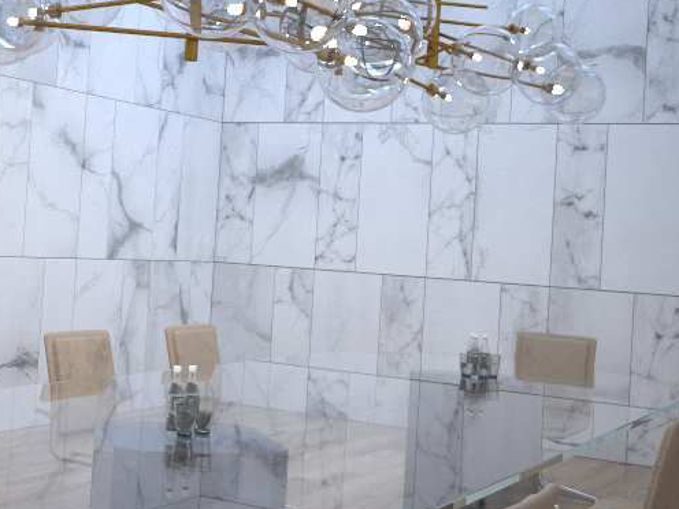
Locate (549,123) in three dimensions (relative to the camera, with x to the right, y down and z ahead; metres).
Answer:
(1.61, -1.01, 9.56)

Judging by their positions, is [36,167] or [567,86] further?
[36,167]

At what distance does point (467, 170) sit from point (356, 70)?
643 cm

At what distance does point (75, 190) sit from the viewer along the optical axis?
29.3ft

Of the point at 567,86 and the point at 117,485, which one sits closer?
the point at 117,485

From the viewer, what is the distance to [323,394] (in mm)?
5247

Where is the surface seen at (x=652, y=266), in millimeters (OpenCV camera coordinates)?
(2268, 77, 9208)

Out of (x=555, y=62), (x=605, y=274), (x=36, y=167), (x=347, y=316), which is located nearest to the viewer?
(x=555, y=62)

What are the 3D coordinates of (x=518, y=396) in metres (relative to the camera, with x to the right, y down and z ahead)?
(0.81, 0.65, 5.73)

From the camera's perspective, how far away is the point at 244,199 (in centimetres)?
1068

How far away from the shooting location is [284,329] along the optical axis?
10.5m

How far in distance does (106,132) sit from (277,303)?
2262 mm

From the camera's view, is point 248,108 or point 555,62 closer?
point 555,62

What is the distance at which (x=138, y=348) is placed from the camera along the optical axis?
32.2 feet

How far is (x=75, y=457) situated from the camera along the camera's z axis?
11.2 ft

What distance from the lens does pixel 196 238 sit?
10.5 m

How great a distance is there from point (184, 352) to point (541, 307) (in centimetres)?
393

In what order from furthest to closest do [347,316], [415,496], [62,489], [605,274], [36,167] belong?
[347,316] → [605,274] → [36,167] → [415,496] → [62,489]

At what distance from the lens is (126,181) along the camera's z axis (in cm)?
952

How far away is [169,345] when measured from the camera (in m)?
6.33

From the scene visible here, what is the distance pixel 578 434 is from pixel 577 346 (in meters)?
3.22

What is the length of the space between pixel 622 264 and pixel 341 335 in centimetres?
236

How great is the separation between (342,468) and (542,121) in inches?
252
